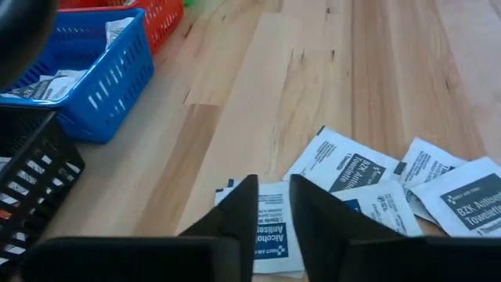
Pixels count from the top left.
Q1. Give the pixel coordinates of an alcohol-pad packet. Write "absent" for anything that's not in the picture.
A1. 269,230

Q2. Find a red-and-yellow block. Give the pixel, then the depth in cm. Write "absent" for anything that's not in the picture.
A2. absent

